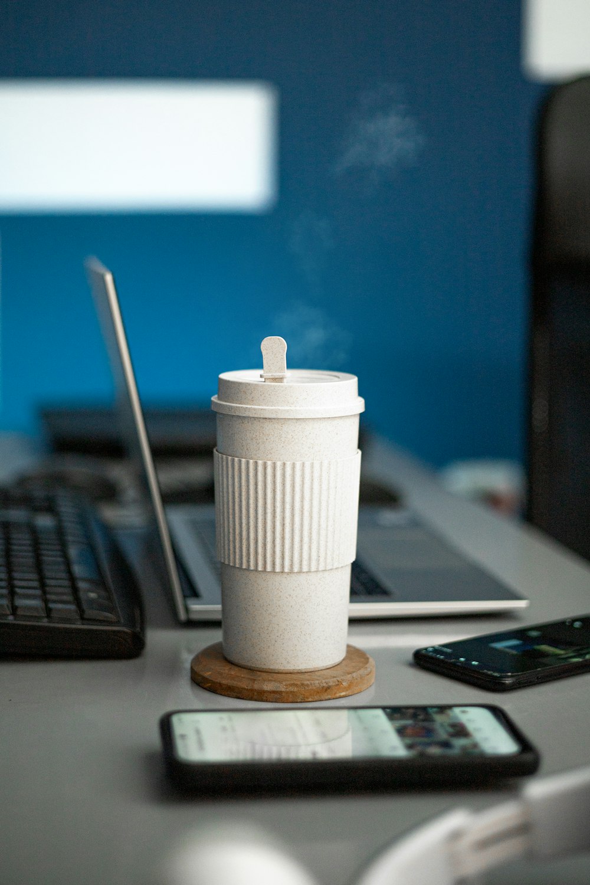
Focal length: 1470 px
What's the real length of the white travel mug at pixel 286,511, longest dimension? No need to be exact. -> 16 centimetres
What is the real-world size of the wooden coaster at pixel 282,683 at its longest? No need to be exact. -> 9 centimetres
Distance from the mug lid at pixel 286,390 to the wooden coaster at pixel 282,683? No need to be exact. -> 15 centimetres
